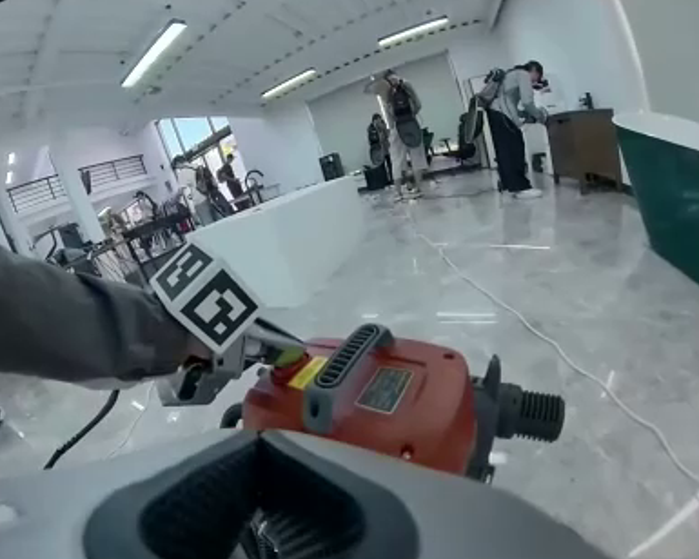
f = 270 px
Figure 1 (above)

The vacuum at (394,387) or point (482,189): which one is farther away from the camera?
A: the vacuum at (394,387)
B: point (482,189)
B: point (482,189)
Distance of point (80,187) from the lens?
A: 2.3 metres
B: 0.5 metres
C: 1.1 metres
A: 2.3 metres
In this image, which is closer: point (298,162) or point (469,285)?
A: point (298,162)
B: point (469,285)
B: point (469,285)
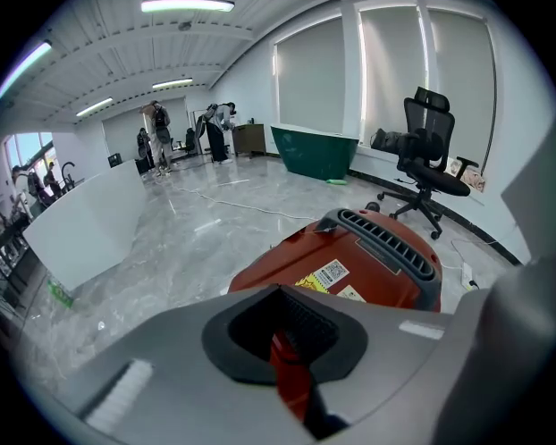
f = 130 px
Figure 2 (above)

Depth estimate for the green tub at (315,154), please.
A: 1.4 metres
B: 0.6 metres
A: 1.4 metres
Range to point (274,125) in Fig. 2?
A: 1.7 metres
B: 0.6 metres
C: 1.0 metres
A: 1.7 metres
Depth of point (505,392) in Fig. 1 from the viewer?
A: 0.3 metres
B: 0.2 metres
A: 0.3 metres
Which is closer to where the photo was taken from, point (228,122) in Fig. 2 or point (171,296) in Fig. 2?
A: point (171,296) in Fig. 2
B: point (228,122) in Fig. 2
A: point (171,296) in Fig. 2
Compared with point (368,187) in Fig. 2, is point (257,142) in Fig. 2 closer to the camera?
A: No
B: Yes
A: No
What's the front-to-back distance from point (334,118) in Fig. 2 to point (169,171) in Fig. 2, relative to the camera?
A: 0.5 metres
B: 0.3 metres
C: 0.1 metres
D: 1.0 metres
D: 1.0 metres
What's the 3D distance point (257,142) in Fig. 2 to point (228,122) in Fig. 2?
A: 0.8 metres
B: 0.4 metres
A: 0.8 metres
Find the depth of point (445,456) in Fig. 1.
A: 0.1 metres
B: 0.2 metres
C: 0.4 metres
B: 0.2 metres
